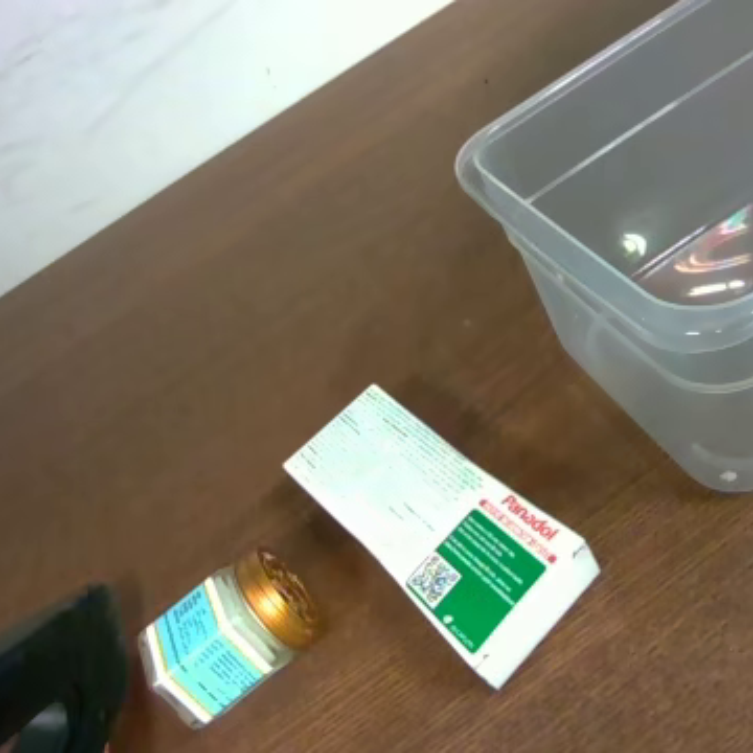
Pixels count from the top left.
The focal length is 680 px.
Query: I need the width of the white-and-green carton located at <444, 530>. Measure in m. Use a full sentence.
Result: The white-and-green carton located at <444, 530> measures 0.05 meters across.
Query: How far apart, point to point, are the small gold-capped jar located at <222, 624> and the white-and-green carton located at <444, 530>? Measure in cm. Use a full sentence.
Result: The 3D distance between the small gold-capped jar located at <222, 624> and the white-and-green carton located at <444, 530> comes to 8 centimeters.
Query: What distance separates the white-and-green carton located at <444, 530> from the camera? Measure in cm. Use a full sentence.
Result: The distance from the camera to the white-and-green carton located at <444, 530> is 23 centimeters.
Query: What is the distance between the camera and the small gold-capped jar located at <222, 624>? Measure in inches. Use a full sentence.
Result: From the viewpoint of this photo, the small gold-capped jar located at <222, 624> is 9 inches away.
